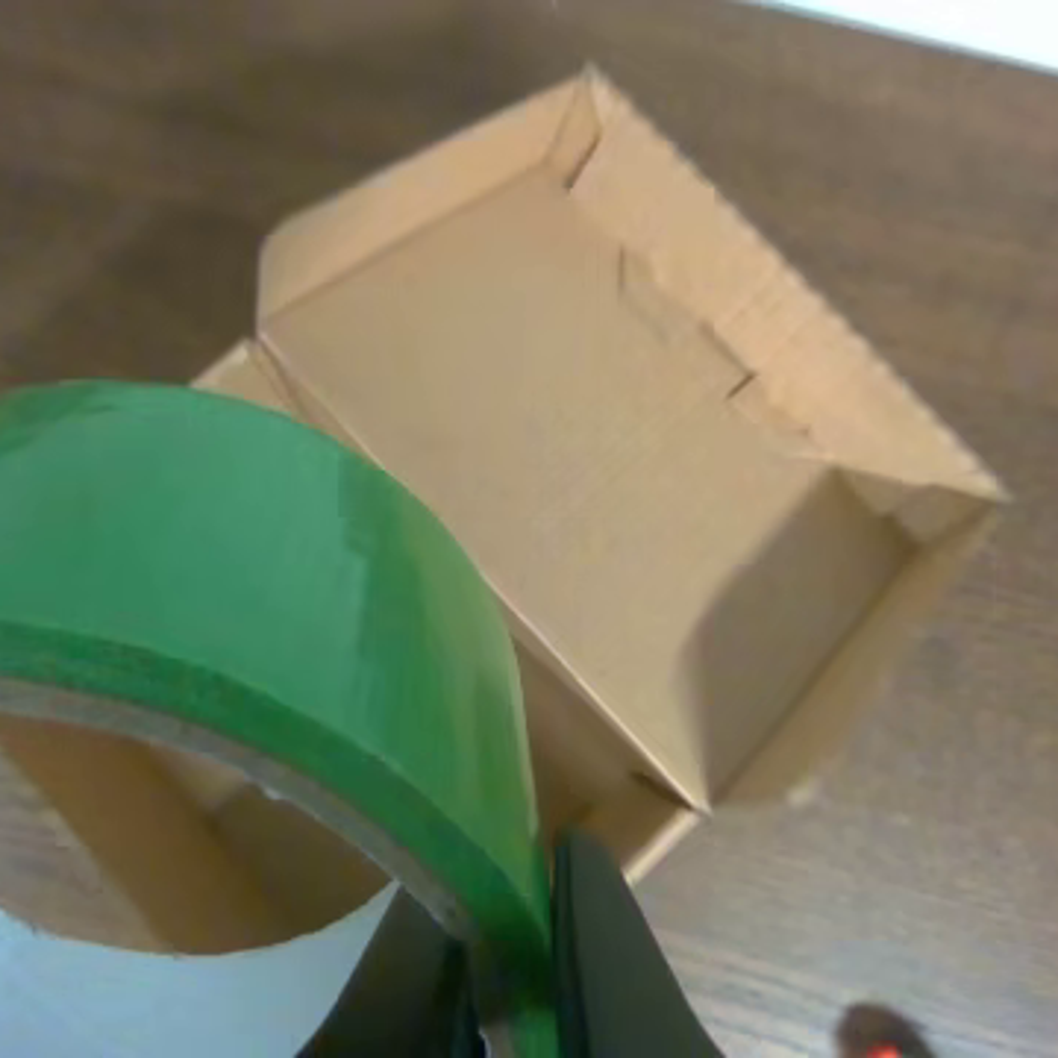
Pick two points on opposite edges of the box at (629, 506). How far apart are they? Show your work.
Physical size ≈ 21.5 cm
Opposite edges: (332, 197), (843, 729)
Size in pixels = √((843 - 332)² + (729 - 197)²) = 738 px
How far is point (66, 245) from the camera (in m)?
0.394
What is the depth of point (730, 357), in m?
0.341
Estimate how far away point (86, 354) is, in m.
0.388
